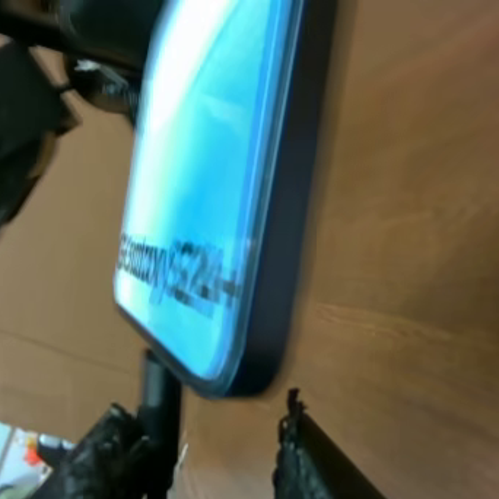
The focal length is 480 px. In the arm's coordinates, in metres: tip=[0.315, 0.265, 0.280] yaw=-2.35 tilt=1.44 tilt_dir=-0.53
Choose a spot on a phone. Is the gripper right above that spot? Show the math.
Phone: at (209, 263)
Spot straight below the gripper: (217, 434)
Offset right in the image ~ 0.042 m
Offset up in the image ~ -0.002 m
Image right, in the arm's axes = (cos(yaw), sin(yaw)) = (cos(-2.35), sin(-2.35)) = (-0.703, -0.711)
Image up, in the arm's axes = (-sin(yaw), cos(yaw)) = (0.711, -0.703)
Move = offset right * image right + offset up * image up = 0.042 * (-0.703, -0.711) + (-0.002) * (0.711, -0.703) = (-0.031, -0.028) m
Goal = tip + move = (0.315, 0.265) + (-0.031, -0.028) = (0.284, 0.237) m
Length of the move = sqrt((-0.031)**2 + (-0.028)**2) = 0.042 m
Lined up (within 0.02 m)? 0.042 >= 0.02, so no
